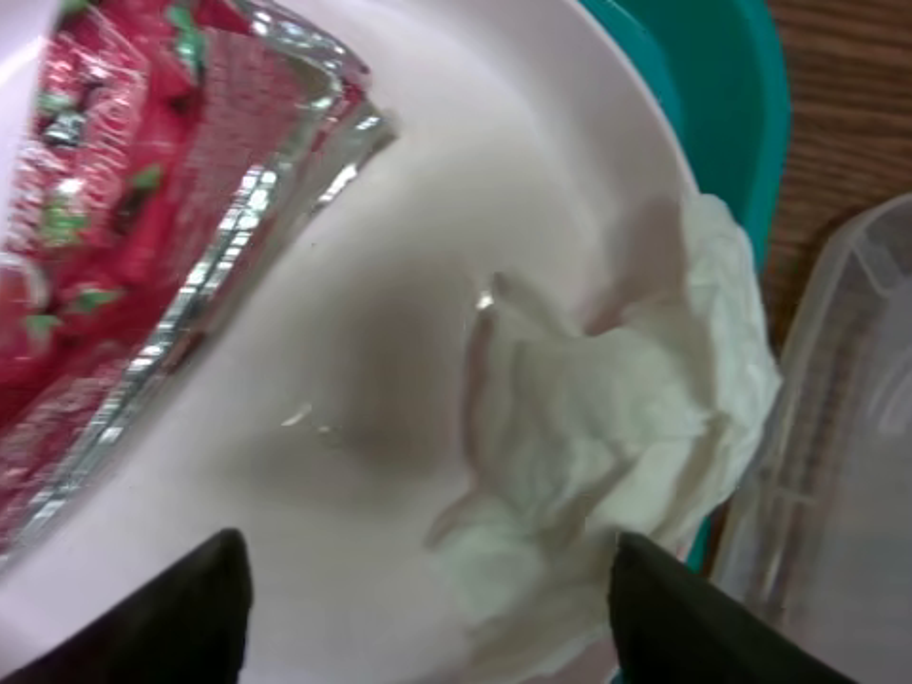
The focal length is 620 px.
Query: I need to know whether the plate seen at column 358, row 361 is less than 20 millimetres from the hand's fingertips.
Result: no
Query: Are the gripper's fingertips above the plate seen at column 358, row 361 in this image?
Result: no
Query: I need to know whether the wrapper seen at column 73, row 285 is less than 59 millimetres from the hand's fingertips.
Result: no
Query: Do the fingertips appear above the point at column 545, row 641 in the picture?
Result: yes
